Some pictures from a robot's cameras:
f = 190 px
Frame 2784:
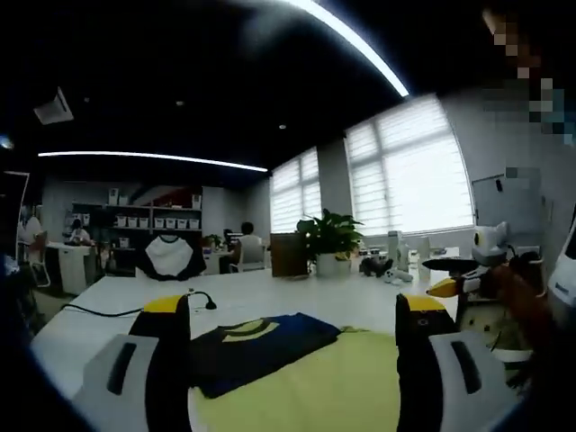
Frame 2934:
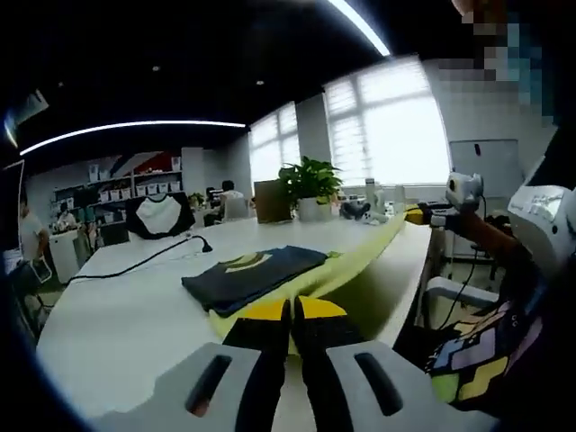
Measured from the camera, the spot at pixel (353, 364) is 0.05 m away.
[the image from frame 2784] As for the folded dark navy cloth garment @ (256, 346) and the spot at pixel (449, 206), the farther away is the spot at pixel (449, 206).
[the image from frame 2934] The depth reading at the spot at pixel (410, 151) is 1.95 m.
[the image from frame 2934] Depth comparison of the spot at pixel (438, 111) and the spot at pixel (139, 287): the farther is the spot at pixel (438, 111).
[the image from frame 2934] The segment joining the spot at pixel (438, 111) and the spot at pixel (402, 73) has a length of 0.73 m.
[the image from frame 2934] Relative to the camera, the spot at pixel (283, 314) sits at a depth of 0.09 m.
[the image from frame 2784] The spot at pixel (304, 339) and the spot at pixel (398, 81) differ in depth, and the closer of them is the spot at pixel (304, 339).
